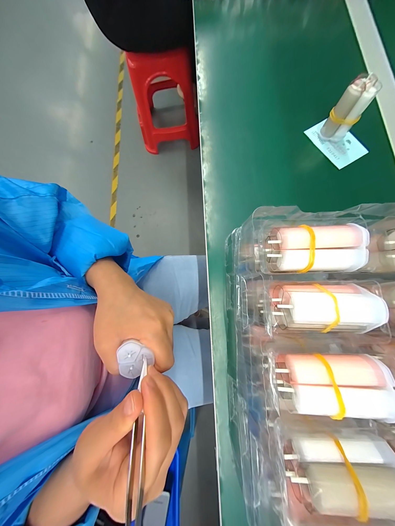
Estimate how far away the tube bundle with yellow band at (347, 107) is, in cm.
23.5
